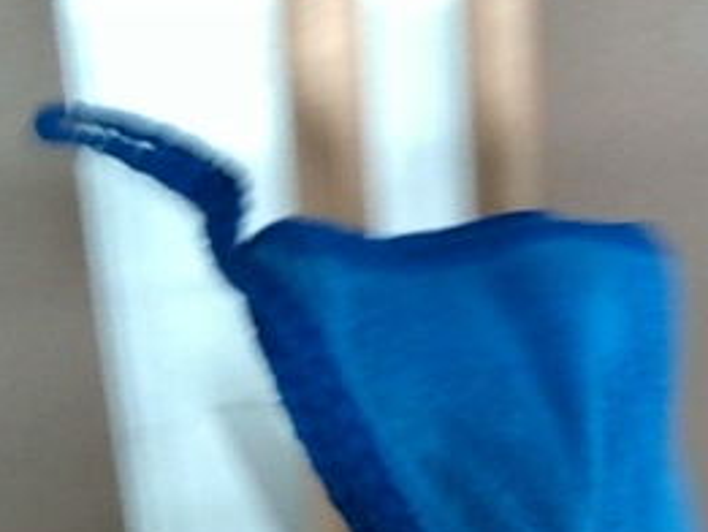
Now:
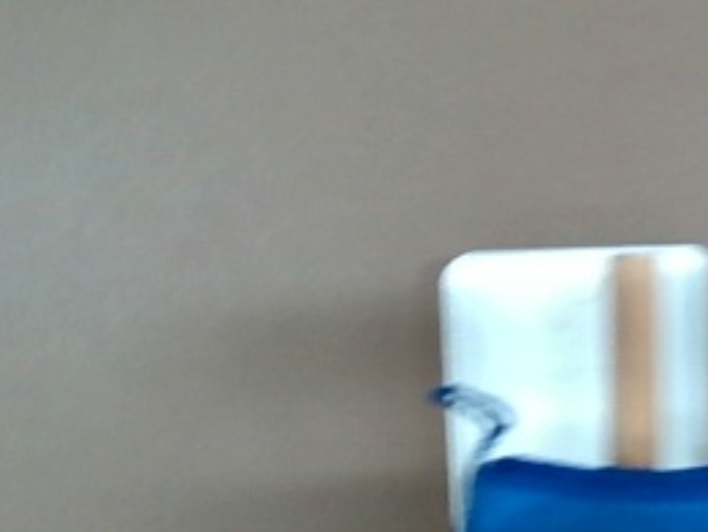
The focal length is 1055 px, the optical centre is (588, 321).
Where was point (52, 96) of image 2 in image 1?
out of view
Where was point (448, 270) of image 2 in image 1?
out of view
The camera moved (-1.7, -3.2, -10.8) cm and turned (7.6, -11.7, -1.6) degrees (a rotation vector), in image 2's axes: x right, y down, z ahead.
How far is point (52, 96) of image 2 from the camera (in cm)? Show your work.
In image 1: out of view, so can't triangulate
Estimated depth ≈ 37.1 cm
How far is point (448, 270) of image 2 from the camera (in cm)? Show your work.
In image 1: out of view, so can't triangulate
Estimated depth ≈ 39.8 cm
